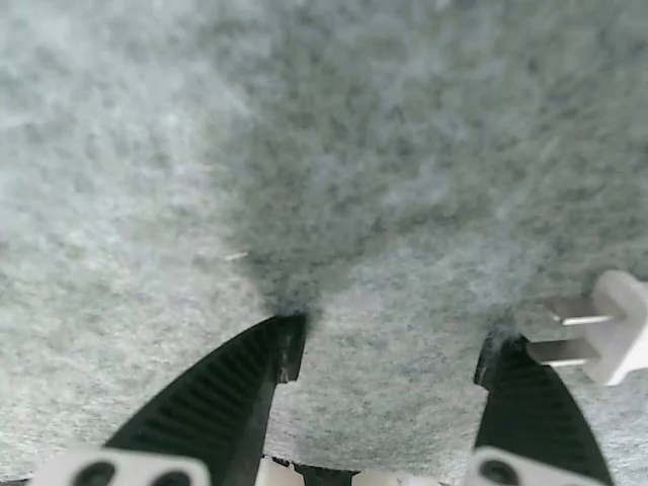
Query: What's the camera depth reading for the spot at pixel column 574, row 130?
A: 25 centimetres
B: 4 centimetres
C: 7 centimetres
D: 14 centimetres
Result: C
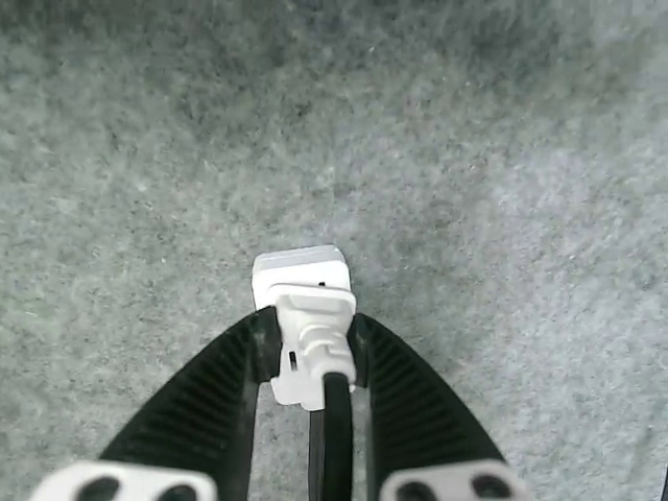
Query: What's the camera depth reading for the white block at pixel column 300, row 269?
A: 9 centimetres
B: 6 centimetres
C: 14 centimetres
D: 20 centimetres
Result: C
